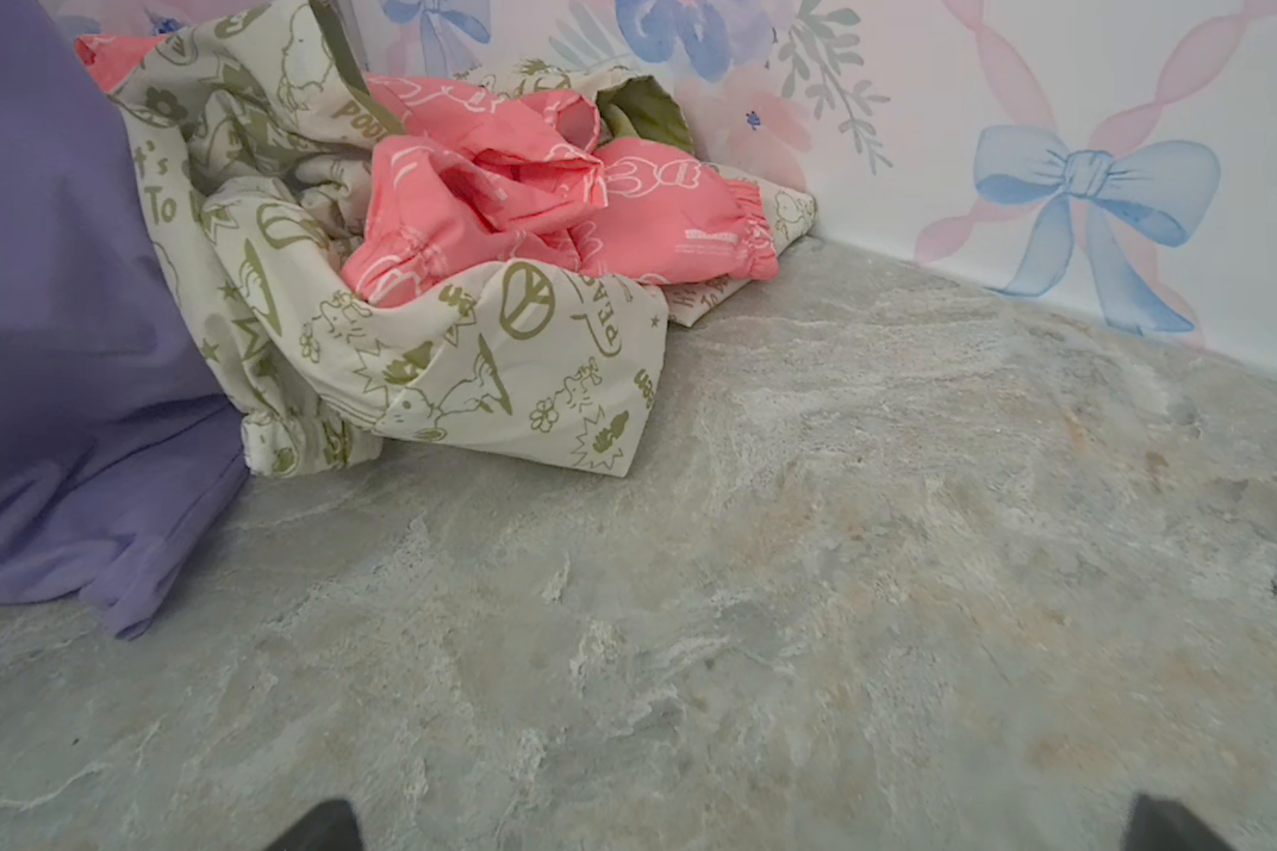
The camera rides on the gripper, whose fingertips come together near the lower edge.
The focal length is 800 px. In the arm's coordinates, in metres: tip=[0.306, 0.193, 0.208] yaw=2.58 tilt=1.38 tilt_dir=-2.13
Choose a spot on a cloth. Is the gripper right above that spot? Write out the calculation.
Cloth: at (518, 365)
Spot straight below the gripper: below the image
Error right in the image ≈ -0.100 m
Error up in the image ≈ 0.247 m
Image right, in the arm's axes = (cos(yaw), sin(yaw)) = (cos(2.58), sin(2.58)) = (-0.846, 0.533)
Image up, in the arm's axes = (-sin(yaw), cos(yaw)) = (-0.533, -0.846)
Move = error right · image right + error up · image up = -0.100 · (-0.846, 0.533) + 0.247 · (-0.533, -0.846) = (-0.047, -0.262) m
Goal = tip + move = (0.306, 0.193) + (-0.047, -0.262) = (0.259, -0.069) m
Length of the move = √((-0.047)² + (-0.262)²) = 0.266 m
Lined up (within 0.02 m)? 0.266 ≥ 0.02, so no
